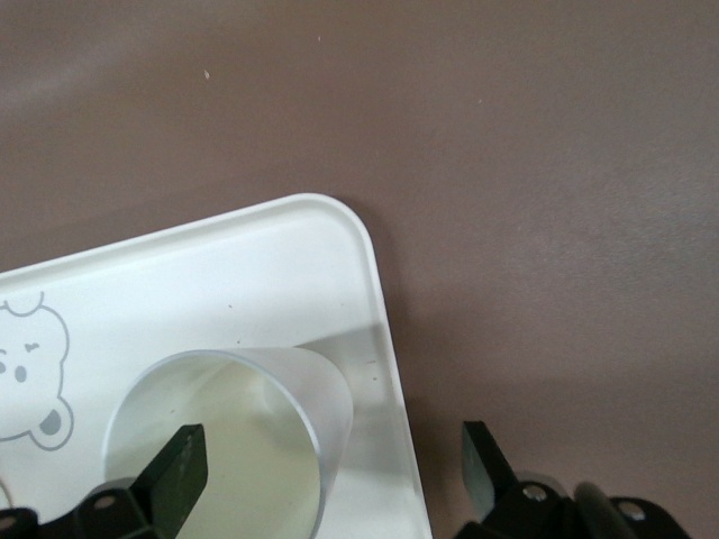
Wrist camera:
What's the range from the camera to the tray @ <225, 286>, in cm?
22.0 cm

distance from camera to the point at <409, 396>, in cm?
20.4 cm

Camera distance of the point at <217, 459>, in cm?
18.4 cm

